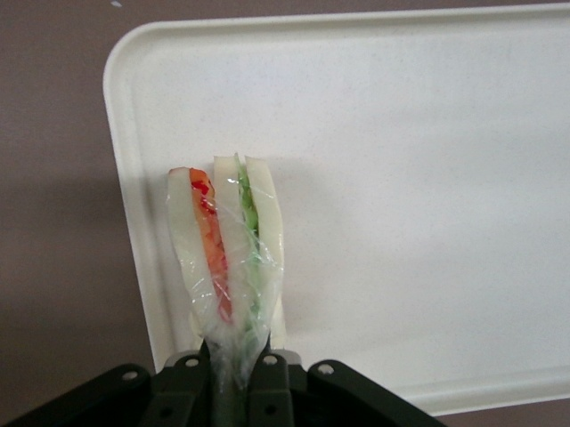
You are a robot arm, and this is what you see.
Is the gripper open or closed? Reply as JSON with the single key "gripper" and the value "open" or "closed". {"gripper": "closed"}
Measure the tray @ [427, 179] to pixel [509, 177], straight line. Straight line: 0.058 meters.
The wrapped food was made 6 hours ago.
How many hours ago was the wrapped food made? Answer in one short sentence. It was made 6 hours ago.
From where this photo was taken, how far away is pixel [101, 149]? Its depth is about 0.200 meters.
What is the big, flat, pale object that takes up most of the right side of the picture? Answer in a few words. A white tray
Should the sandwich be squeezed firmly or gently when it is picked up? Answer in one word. Gently
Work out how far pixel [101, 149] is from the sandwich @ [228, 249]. Close to 0.117 meters.
